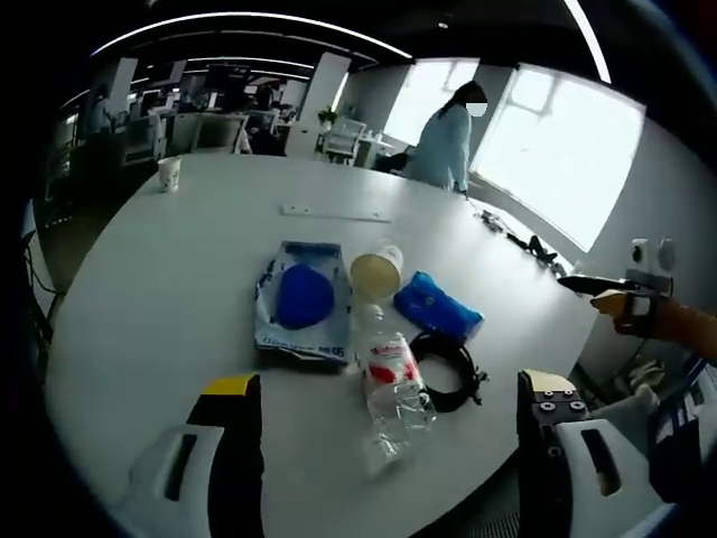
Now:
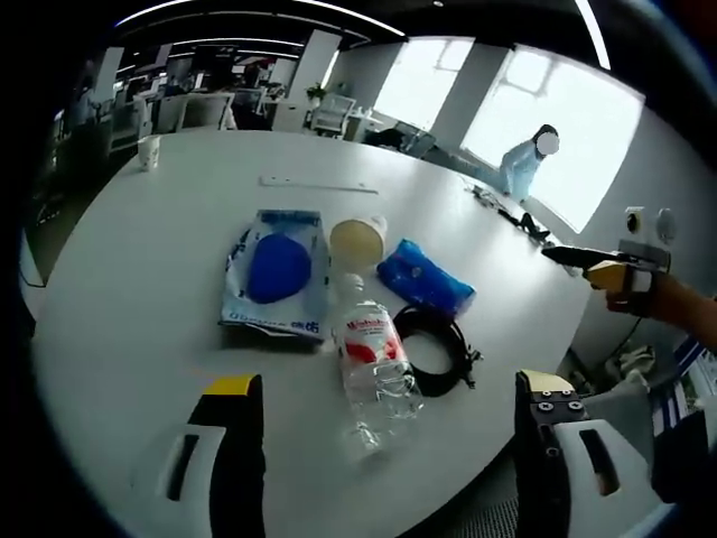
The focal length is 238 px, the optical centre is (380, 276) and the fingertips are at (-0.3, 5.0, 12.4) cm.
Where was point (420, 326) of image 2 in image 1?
[433, 351]
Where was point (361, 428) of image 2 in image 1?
[382, 439]
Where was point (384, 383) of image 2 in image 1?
[403, 400]
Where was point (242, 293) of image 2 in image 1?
[272, 319]
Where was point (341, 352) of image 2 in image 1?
[364, 374]
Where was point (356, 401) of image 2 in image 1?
[378, 416]
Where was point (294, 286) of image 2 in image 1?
[319, 314]
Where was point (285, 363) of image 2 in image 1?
[311, 383]
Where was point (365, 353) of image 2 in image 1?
[387, 374]
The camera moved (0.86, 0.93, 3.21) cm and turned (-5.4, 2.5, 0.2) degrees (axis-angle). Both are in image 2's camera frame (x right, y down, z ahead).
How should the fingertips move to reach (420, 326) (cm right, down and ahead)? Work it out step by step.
Same point in image 1: (433, 351)
Lens distortion: small
Without the rotation = (433, 351) rotated by (5.4, -2.5, -0.2) degrees = (421, 326)
Disparity in x = 421 - 420 = 1 px, too small to triangulate
Estimated depth: about 28.5 cm
Right of the camera: about 4.9 cm
Down from the camera: about 6.1 cm
From the fingertips = (right, down, depth) - fingertips = (4.9, 6.1, 28.5) - (-0.3, 5.0, 12.4) = (5.2, 1.1, 16.1) cm
Would the fingertips close on that exact spot? no
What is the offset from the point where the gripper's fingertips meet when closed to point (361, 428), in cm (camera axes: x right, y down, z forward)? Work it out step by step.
Same point in image 1: (382, 439)
Lens distortion: too large to triangulate
Estimated depth: about 17.0 cm
Right of the camera: about -1.7 cm
Down from the camera: about 12.7 cm
From the fingertips = (right, down, depth) - fingertips = (-1.7, 12.7, 17.0) - (-0.3, 5.0, 12.4) = (-1.4, 7.7, 4.6) cm
Would the fingertips close on that exact spot? no
